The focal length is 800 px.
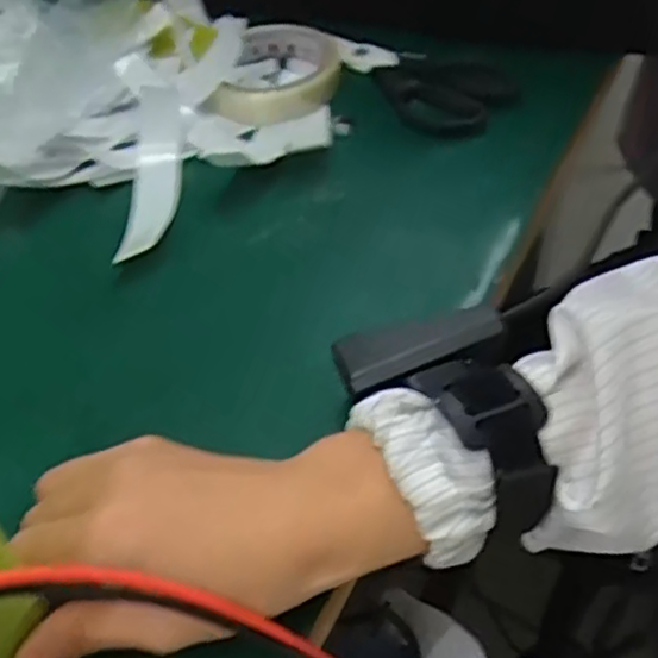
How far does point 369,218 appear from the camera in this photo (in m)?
0.461

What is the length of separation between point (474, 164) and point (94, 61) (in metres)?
0.251

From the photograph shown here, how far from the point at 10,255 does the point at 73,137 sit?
3.50 inches

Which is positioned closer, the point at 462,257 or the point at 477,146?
the point at 462,257

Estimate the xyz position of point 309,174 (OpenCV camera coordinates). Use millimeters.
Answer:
(-11, -92, 476)

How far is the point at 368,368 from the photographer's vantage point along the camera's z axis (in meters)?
0.329

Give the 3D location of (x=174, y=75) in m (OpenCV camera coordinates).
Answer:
(-0.106, -0.174, 0.544)

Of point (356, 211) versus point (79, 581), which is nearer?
point (79, 581)

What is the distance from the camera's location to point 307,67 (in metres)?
0.566

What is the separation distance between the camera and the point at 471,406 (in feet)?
0.944

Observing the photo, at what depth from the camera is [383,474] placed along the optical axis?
27.7cm

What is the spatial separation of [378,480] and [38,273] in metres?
0.277

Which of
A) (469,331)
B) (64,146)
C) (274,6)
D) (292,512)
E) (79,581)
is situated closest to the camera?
(79,581)

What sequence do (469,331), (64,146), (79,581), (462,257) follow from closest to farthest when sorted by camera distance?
(79,581)
(469,331)
(462,257)
(64,146)

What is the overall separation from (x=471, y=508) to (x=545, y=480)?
0.027 metres

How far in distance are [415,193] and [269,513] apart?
263 millimetres

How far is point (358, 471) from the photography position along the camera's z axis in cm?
27.9

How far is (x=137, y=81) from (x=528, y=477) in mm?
376

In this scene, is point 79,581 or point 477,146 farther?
point 477,146

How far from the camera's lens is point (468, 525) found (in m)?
0.275

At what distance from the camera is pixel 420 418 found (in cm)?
28.8

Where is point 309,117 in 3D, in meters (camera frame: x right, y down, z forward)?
(-0.012, -0.137, 0.517)

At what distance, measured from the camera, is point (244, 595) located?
26.2cm
